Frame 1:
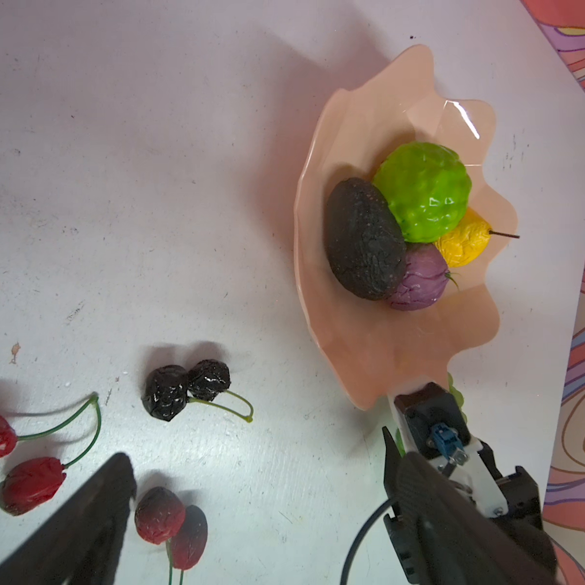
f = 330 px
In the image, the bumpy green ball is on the right.
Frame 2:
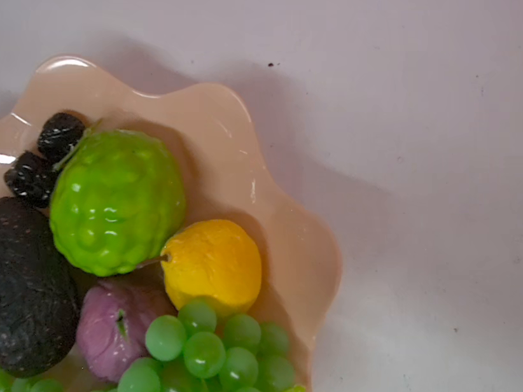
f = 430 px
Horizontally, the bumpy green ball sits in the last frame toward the left.
